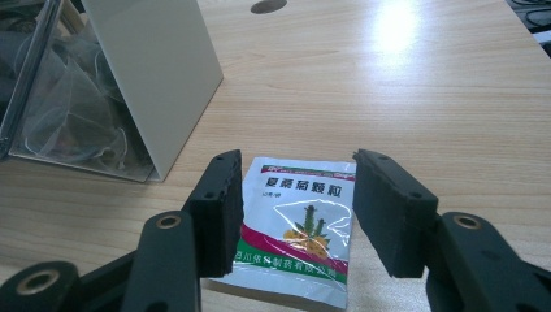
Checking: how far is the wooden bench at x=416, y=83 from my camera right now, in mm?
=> 212 mm from the camera.
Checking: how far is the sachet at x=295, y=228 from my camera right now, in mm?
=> 146 mm from the camera.
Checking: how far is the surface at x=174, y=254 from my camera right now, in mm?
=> 55 mm from the camera.
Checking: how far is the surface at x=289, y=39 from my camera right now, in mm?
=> 299 mm from the camera.
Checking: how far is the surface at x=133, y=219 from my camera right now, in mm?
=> 179 mm from the camera.
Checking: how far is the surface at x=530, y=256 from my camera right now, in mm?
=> 126 mm from the camera.
